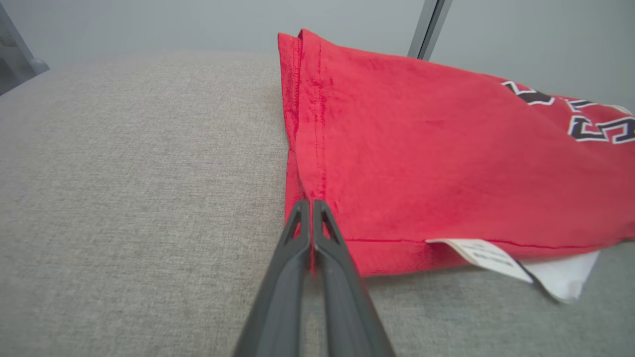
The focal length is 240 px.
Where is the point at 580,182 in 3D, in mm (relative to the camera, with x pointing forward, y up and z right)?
(168, 6, 193)

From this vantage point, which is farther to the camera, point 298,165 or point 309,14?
point 309,14

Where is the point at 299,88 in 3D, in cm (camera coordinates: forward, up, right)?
(20.0, 8.5, -1.4)

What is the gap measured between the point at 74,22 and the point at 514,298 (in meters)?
0.89

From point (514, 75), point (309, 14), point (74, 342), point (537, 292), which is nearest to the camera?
point (74, 342)

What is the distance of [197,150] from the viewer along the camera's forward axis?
6.85 inches

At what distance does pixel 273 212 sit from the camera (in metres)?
0.14

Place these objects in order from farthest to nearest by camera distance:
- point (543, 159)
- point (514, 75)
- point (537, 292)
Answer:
1. point (514, 75)
2. point (543, 159)
3. point (537, 292)

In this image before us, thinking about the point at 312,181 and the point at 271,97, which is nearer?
the point at 312,181

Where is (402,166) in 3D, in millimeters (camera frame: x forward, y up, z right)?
(168, 17, 59)

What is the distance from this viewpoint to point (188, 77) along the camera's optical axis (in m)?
0.25

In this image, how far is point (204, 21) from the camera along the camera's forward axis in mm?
536

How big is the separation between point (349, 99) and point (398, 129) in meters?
0.05

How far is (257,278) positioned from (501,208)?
0.15 metres

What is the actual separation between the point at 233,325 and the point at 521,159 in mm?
218

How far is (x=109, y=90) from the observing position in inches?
8.97

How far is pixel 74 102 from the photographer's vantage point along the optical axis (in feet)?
0.70

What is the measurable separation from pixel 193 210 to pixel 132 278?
4.4 cm

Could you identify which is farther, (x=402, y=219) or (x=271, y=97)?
(x=271, y=97)

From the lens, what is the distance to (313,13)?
534 mm

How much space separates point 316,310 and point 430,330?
0.179 feet

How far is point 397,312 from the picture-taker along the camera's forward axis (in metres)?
0.12

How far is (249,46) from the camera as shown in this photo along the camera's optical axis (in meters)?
0.58
